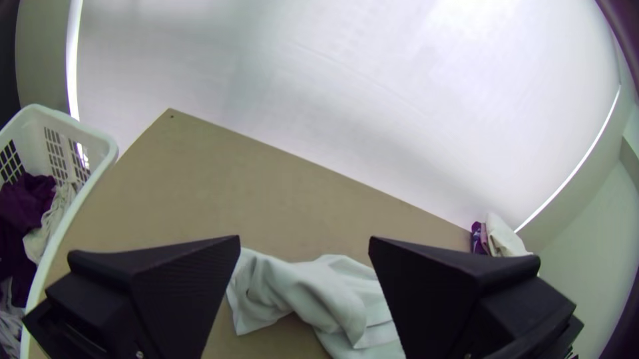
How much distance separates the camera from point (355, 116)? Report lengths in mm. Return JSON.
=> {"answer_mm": 453}
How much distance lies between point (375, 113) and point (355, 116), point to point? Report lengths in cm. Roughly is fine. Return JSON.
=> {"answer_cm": 4}
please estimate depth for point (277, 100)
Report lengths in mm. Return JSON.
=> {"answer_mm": 435}
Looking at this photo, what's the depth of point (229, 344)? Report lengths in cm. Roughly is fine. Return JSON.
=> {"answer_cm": 20}
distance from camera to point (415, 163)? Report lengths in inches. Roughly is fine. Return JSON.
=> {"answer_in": 21}
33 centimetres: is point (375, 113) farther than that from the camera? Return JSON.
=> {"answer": true}
